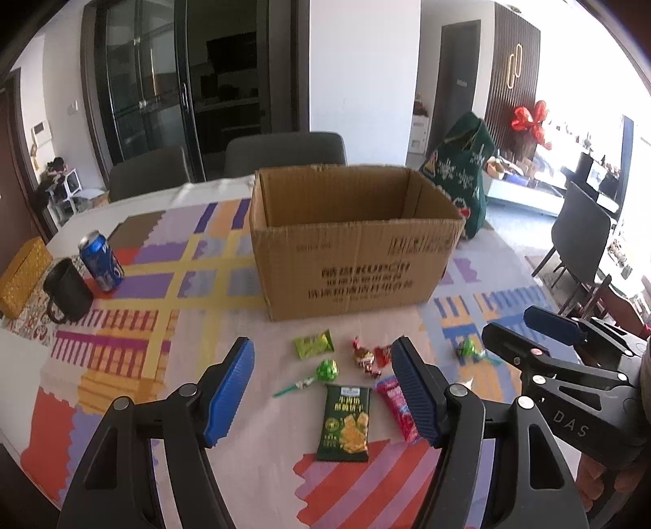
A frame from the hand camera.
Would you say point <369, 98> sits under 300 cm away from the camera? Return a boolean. true
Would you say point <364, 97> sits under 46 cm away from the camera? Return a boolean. false
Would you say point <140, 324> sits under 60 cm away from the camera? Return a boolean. true
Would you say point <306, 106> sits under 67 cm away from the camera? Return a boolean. false
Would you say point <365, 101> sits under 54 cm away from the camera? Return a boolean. false
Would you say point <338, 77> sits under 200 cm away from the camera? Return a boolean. true
